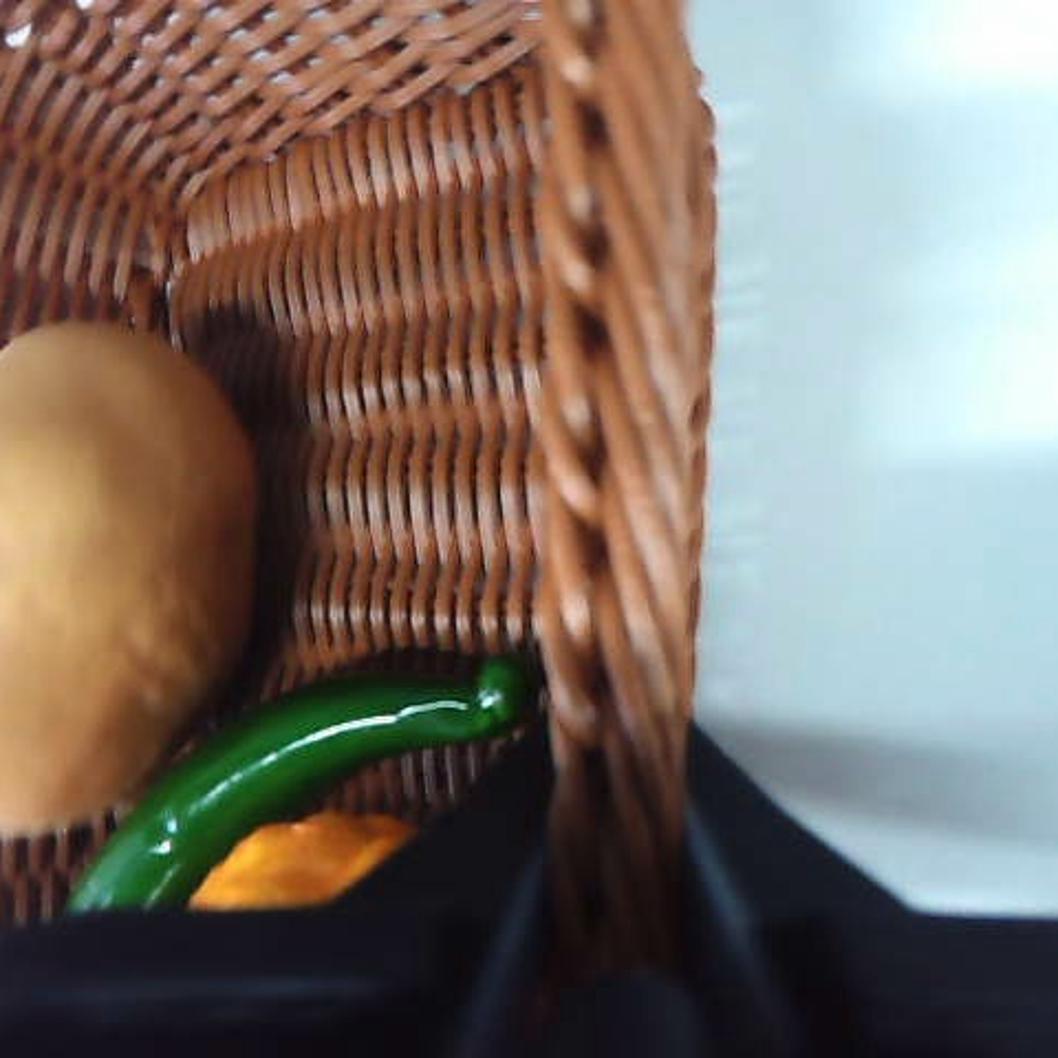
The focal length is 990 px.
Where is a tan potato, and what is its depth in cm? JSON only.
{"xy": [56, 576], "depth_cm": 15.8}
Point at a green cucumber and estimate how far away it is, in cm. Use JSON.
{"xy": [287, 759], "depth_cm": 16.2}
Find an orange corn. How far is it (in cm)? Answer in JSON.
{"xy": [296, 862], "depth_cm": 15.2}
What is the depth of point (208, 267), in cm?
21.7
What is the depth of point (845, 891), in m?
0.083
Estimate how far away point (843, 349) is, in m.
0.173
